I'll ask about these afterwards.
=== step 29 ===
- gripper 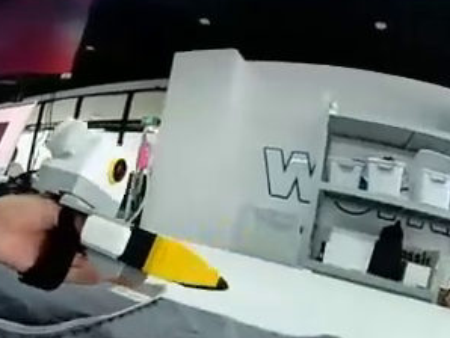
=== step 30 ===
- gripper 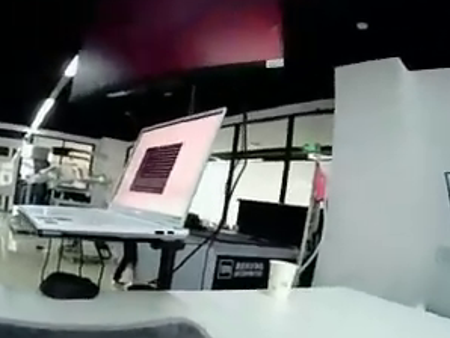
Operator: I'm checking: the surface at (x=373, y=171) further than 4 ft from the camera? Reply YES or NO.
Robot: YES
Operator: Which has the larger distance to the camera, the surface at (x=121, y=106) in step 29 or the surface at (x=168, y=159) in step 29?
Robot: The surface at (x=121, y=106) in step 29
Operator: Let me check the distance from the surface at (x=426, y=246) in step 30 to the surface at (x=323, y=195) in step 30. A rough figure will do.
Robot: 3 ft
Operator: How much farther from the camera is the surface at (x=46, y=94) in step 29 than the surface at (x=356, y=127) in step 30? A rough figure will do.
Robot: 8 ft
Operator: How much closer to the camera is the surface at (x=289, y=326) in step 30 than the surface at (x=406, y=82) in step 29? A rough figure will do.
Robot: 7 ft
